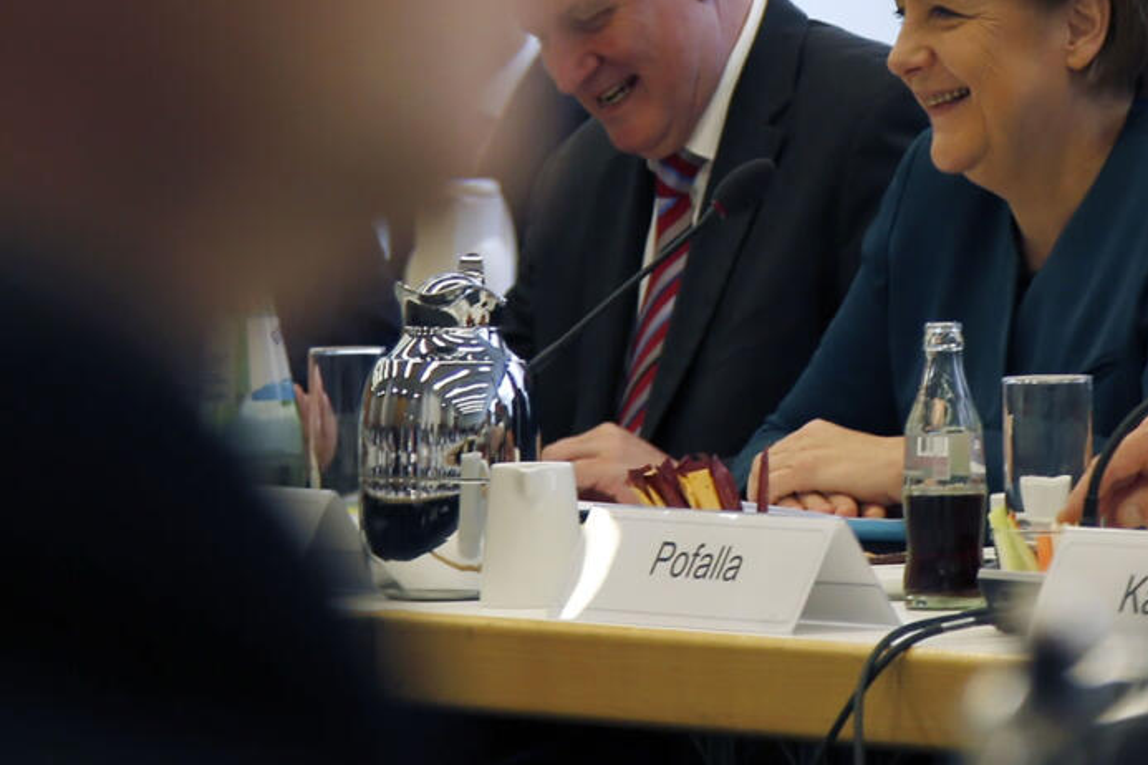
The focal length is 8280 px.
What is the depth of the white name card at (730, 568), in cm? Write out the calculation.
Opposite edges: (566, 602), (900, 617)
True size ≈ 22.7 cm
Size in the image = √((900 - 566)² + (617 - 602)²) = 334 px
Depth = focal length × true size / size in the image = 8280 × 22.7 / 334 = 562.7 cm
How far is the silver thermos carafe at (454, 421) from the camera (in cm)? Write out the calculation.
Opposite edges: (463, 254), (463, 597)
True size ≈ 24.2 cm
Size in the image = 597 - 254 = 343 px
Depth = focal length × true size / size in the image = 8280 × 24.2 / 343 = 584.2 cm
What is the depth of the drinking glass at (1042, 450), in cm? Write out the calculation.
Opposite edges: (1020, 376), (1020, 511)
True size ≈ 9.5 cm
Size in the image = 511 - 376 = 135 px
Depth = focal length × true size / size in the image = 8280 × 9.5 / 135 = 582.7 cm
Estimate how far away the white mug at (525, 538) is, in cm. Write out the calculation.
Opposite edges: (539, 460), (530, 616)
True size ≈ 10.8 cm
Size in the image = √((539 - 530)² + (616 - 460)²) = 156 px
Depth = focal length × true size / size in the image = 8280 × 10.8 / 156 = 573.2 cm
